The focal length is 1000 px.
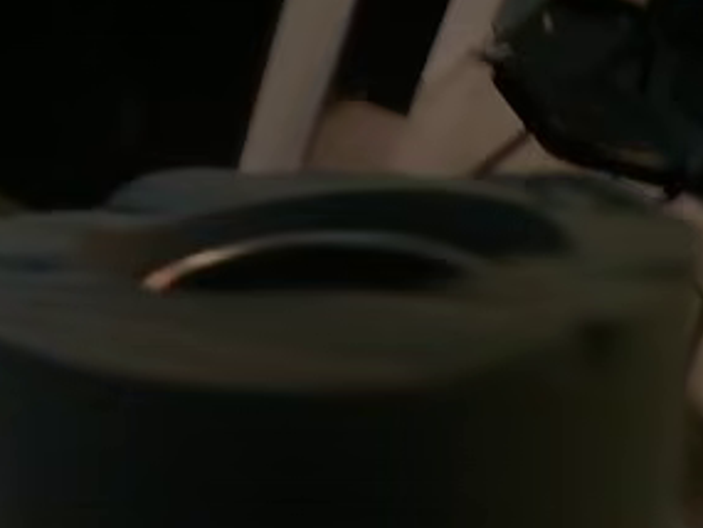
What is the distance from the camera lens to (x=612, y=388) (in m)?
0.071

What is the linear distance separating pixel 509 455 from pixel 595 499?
0.49 inches

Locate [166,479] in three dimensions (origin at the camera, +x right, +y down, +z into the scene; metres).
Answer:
(-0.012, 0.014, 0.062)

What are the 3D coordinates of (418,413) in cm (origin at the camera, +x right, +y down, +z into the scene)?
(0.4, 0.9, 6.3)

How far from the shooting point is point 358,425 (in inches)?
2.42

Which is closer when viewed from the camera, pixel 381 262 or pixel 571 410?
pixel 571 410

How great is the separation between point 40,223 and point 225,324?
0.044 meters

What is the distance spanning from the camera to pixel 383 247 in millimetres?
95

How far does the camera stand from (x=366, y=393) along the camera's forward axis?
61 mm

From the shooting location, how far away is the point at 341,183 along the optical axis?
4.30 inches

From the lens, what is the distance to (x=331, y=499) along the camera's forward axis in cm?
6.2

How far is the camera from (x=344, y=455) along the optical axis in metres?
0.062

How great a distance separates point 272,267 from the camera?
0.095 meters

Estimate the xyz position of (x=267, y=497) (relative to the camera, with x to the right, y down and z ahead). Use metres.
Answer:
(-0.005, 0.015, 0.062)

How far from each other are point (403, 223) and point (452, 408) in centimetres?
3.9

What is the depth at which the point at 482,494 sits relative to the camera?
2.58 inches

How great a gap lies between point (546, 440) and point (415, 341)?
1.1 centimetres
